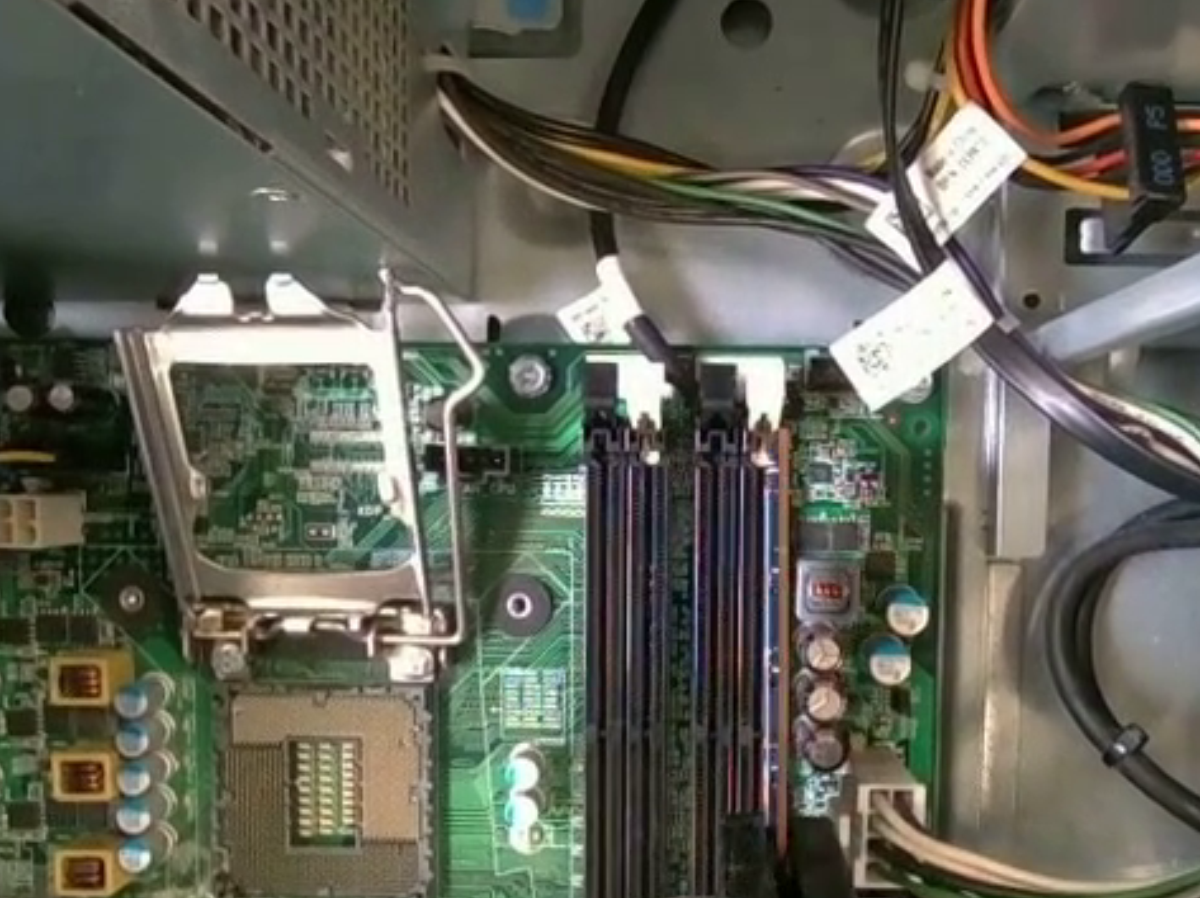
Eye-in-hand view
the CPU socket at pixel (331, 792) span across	4.0 cm
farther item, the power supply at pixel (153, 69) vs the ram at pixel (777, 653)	the ram
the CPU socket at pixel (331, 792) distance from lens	19.3 cm
